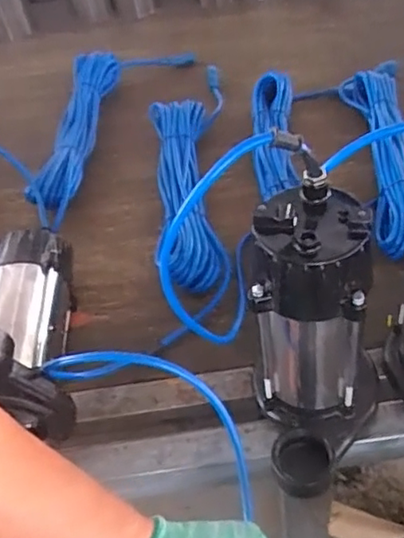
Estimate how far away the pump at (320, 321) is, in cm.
48.7
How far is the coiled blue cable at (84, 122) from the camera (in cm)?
88.0
